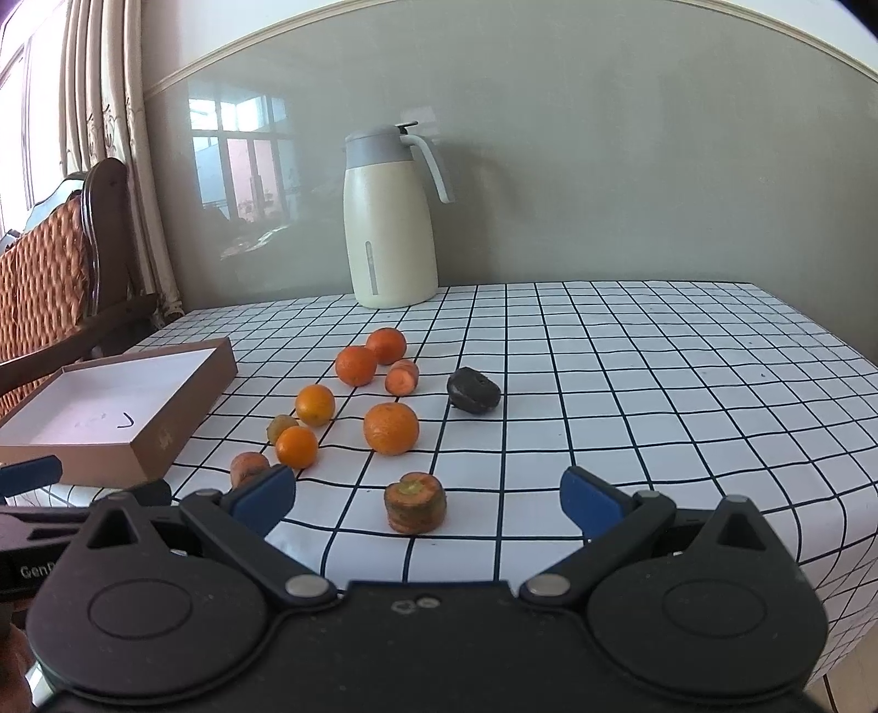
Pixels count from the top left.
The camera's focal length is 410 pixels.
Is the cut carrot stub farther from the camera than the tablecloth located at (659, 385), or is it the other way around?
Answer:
In this photo, of the cut carrot stub and the tablecloth, the more distant one is the tablecloth.
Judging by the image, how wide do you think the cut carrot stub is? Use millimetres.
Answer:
The width of the cut carrot stub is 34 mm.
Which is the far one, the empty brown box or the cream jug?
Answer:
From the camera's viewpoint, the farther of the empty brown box and the cream jug is the cream jug.
